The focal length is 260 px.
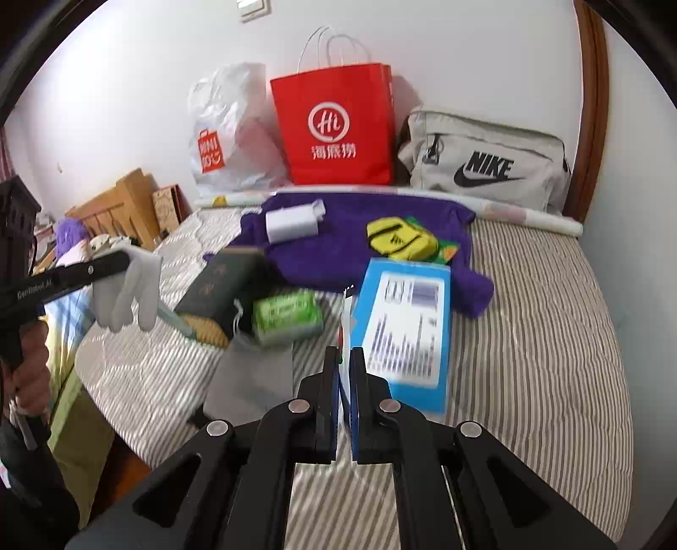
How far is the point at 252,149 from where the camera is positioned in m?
0.487

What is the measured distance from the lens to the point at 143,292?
0.172 meters

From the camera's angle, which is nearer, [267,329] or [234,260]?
[267,329]

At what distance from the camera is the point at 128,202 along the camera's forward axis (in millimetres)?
747

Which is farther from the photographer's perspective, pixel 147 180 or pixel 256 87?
pixel 147 180

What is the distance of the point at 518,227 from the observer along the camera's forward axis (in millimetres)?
402

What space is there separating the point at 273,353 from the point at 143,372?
0.204 meters

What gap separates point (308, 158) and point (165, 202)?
2.224 feet

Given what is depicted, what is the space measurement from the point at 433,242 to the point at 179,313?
321mm

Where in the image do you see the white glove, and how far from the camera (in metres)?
(127,292), 0.167 metres

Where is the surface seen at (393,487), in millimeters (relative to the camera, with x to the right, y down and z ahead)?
(42, 168, 170)

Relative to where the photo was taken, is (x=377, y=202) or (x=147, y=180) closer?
(x=377, y=202)

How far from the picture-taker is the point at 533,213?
0.376 meters

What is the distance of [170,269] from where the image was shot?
429 mm

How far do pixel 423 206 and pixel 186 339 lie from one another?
420mm

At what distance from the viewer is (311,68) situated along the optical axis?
17.58 inches

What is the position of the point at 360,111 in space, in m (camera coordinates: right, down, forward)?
(0.031, -0.334, 0.412)

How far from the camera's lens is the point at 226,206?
56.6 cm
